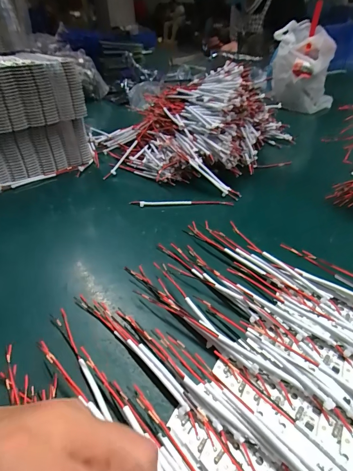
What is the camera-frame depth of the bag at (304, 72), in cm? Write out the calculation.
Edge pixels: (304, 20), (304, 113)
Real span parallel to the image plane ≈ 23.3 cm
Span in pixels = 113 - 20 = 93 px
Focal length ≈ 300 px
Depth = focal length · real span / span in pixels = 300 · 23.3 / 93 = 75.2 cm
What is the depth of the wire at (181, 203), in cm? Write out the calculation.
Edge pixels: (129, 203), (233, 203)
Real span parallel to the image plane ≈ 15.4 cm
Span in pixels = 233 - 129 = 104 px
Depth = focal length · real span / span in pixels = 300 · 15.4 / 104 = 44.4 cm
